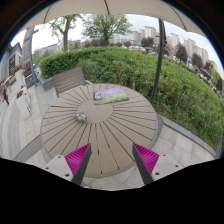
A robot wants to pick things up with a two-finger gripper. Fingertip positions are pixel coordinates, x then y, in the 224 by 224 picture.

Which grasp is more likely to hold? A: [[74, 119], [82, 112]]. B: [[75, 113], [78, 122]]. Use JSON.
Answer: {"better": "A", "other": "slips"}

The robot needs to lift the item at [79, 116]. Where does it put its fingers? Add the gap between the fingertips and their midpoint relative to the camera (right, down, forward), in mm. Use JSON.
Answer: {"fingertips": [[75, 121], [85, 112]], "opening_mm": 90, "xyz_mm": [-199, 33, 525]}

